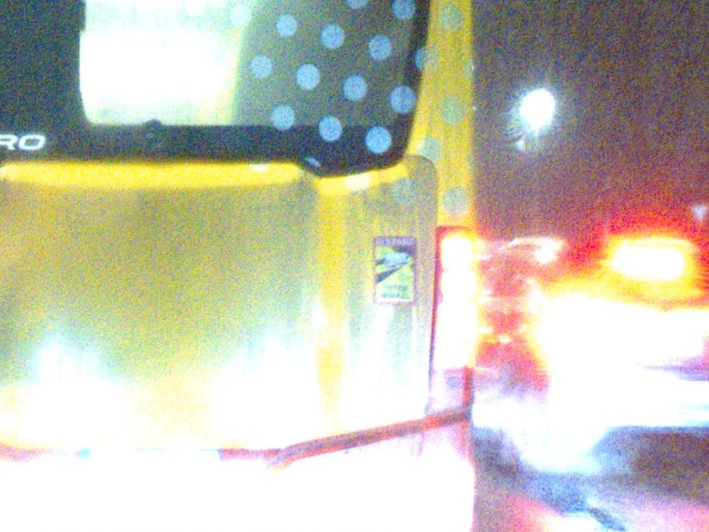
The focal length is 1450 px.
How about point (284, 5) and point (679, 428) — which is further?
point (679, 428)

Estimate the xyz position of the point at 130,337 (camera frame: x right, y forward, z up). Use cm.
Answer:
(-82, 526, -25)

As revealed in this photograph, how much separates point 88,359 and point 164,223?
0.55 metres

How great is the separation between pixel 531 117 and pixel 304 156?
84 cm

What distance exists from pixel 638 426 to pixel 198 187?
5.71 m

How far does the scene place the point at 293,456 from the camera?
5399 mm

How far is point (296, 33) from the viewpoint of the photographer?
5.38 meters

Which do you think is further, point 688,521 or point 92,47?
point 688,521

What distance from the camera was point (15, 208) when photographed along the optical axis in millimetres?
5216

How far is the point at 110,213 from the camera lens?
5.27m

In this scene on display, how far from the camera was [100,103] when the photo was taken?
208 inches

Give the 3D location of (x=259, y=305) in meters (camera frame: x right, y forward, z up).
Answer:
(-0.35, 5.35, -0.14)

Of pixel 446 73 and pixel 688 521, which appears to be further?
pixel 688 521

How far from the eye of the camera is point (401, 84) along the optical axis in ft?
18.0

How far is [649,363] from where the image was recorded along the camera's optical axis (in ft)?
33.7

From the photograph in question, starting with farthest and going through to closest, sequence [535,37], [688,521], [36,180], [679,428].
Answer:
[679,428] → [688,521] → [535,37] → [36,180]

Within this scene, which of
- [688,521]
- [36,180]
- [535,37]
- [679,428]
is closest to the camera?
[36,180]

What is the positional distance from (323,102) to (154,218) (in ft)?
2.47

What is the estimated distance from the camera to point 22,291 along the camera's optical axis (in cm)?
523

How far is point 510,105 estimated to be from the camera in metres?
5.38

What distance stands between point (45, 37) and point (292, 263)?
1209mm

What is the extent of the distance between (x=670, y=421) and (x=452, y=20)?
555 centimetres

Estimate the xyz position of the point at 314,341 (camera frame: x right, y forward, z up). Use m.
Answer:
(-0.15, 5.38, -0.26)
